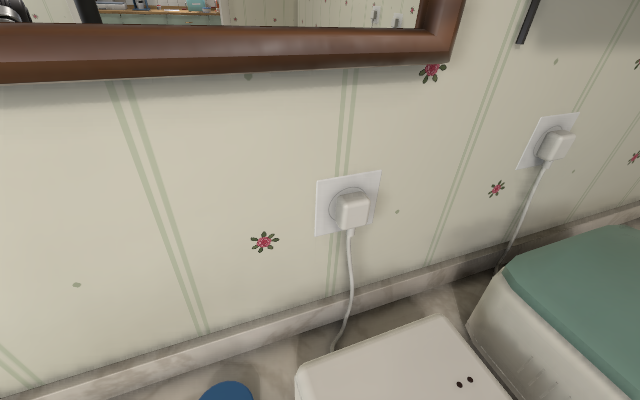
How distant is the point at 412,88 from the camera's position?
0.29 metres

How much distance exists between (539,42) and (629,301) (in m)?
0.31

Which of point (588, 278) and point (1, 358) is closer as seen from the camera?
point (1, 358)

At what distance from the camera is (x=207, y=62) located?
0.19 meters

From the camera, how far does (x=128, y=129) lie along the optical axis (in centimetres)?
22.2

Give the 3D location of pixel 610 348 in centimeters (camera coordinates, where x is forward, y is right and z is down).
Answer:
(29.0, 28.7, 14.7)

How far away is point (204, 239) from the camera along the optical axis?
0.30 metres

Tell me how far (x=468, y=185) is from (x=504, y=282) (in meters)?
0.14

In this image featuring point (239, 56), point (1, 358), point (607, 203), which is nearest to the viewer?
point (239, 56)

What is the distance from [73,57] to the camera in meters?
0.16

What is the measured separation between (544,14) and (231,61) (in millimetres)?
326

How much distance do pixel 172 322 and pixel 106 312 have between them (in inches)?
2.80

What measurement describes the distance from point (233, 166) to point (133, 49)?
0.386ft

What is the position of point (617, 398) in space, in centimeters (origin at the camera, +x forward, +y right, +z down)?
(27.5, 27.9, 18.6)

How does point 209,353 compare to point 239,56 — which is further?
point 209,353

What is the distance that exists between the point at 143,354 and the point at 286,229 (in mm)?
242

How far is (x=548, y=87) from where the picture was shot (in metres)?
0.37

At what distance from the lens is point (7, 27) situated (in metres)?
0.16

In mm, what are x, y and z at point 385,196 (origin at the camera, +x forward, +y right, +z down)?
(368, 82, -4)

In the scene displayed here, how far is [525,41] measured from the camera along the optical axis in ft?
1.03

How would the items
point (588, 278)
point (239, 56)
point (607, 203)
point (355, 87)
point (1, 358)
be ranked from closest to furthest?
point (239, 56), point (355, 87), point (1, 358), point (588, 278), point (607, 203)

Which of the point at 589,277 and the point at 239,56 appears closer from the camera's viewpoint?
the point at 239,56

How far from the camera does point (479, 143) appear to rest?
377 millimetres
